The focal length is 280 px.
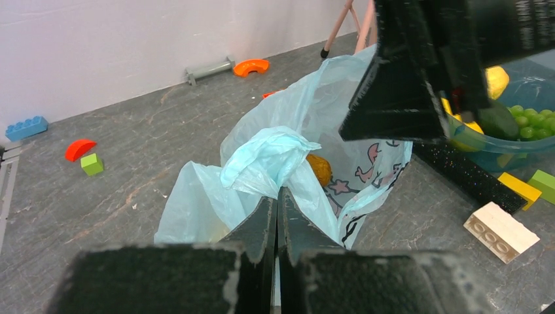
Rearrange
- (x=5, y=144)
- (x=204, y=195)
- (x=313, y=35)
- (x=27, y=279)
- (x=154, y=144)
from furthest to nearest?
(x=313, y=35)
(x=5, y=144)
(x=154, y=144)
(x=27, y=279)
(x=204, y=195)

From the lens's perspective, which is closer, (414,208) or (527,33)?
(527,33)

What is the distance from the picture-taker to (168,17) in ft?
1.924

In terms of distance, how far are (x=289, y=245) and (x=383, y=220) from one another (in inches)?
14.30

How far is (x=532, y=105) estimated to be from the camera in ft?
1.837

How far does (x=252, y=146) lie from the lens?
0.133 meters

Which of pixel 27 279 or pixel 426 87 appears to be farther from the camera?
pixel 27 279

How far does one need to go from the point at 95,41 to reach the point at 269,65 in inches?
14.80

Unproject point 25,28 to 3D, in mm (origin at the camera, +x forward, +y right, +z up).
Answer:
(492, -448, 227)

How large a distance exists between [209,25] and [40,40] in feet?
1.029

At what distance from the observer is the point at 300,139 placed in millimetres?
144

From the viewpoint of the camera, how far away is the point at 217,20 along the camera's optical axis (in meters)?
0.635

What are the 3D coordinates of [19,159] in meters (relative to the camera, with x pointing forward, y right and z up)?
(0.530, -0.496, -0.002)

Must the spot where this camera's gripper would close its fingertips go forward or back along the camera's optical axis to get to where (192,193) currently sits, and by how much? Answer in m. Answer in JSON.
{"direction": "forward", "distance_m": 0.104}

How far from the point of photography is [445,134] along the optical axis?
0.556ft

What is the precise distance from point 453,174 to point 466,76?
33.6 centimetres

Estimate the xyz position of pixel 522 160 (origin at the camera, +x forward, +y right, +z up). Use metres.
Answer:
(0.423, 0.363, -0.003)

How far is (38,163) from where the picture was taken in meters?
0.520

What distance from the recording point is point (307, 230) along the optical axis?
0.087m

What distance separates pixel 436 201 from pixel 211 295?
1.500 feet

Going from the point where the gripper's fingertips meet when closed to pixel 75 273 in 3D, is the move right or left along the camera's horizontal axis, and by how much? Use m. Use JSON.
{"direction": "left", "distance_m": 0.021}

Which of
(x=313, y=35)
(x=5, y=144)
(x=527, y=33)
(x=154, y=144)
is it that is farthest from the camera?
(x=313, y=35)

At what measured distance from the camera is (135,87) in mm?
641

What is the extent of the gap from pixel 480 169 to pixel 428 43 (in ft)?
1.183

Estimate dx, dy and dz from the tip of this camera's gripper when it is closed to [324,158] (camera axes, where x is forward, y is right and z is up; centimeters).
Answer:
(27.9, 6.5, 1.8)

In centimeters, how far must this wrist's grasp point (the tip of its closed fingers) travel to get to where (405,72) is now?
10.1

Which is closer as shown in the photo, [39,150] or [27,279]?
[27,279]
